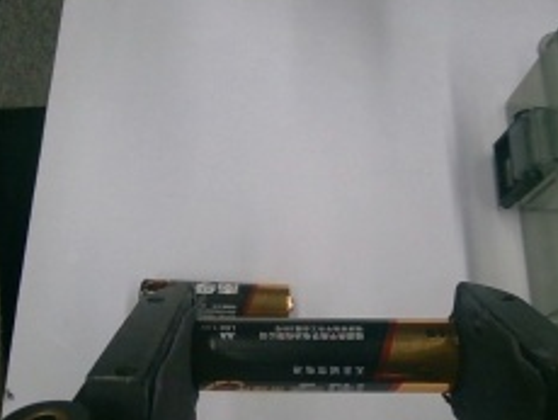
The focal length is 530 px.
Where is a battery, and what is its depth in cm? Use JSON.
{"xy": [258, 353], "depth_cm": 8.4}
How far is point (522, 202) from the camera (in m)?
0.19
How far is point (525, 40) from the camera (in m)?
0.23
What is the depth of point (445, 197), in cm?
20.1
